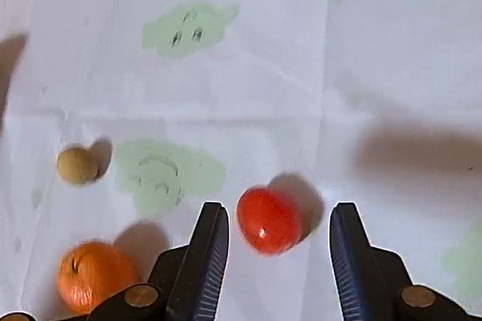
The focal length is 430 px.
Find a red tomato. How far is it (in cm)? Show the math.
Position in the image: (270, 219)
Edges: (247, 189), (289, 248)
Size in pixels = √((289 − 247)² + (248 − 189)²) = 72 px
Real size ≈ 3.1 cm
Distance = focal length × real size / size in pixels = 430 × 3.1 / 72 = 18.5 cm
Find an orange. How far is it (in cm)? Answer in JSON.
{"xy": [96, 269], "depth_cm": 17.0}
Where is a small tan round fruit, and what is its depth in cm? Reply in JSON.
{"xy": [76, 166], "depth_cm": 22.2}
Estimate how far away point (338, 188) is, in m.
0.19
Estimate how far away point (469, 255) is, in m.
0.16
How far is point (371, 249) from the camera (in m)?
0.10
